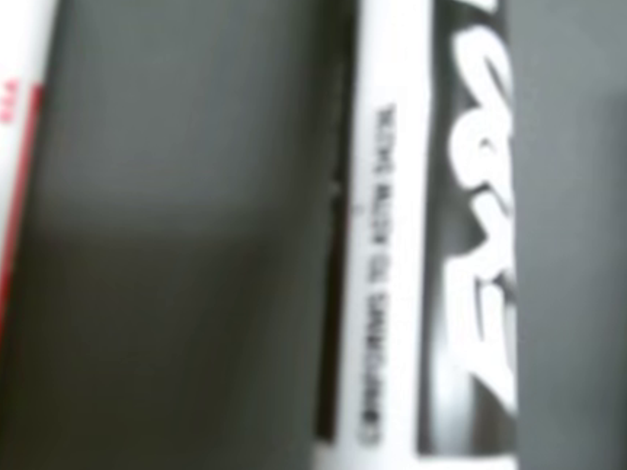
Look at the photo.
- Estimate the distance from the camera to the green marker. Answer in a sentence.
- I can't see the green marker here.
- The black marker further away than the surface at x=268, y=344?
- No
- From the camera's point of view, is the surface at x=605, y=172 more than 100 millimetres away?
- No
